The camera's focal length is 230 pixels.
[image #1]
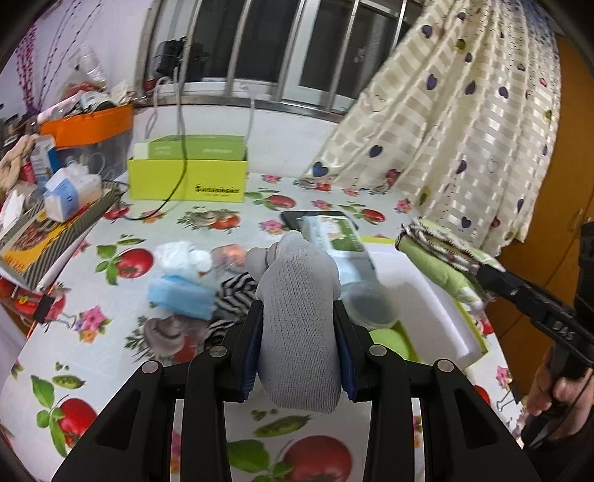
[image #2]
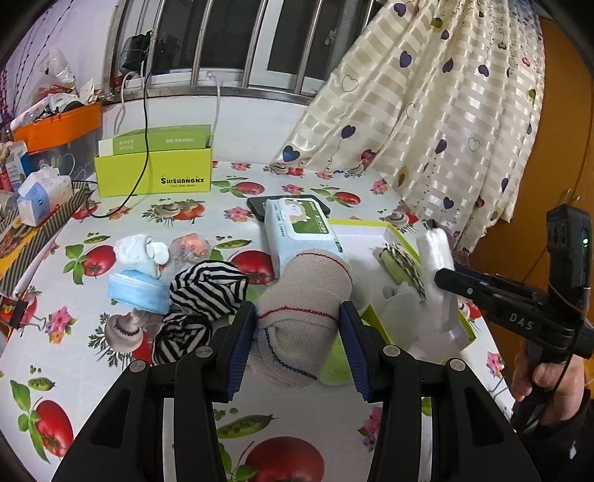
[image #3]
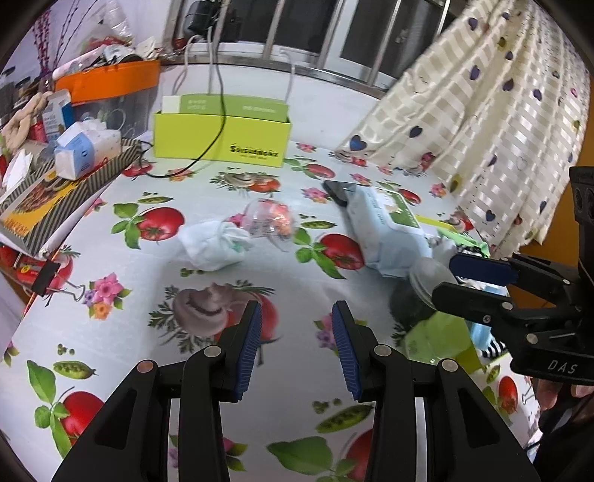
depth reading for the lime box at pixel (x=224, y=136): 38.5 cm
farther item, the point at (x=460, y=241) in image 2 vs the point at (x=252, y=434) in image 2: the point at (x=460, y=241) in image 2
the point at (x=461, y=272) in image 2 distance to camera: 18.3 cm
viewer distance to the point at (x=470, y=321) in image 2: 29.8 cm
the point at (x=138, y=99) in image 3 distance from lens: 39.6 cm
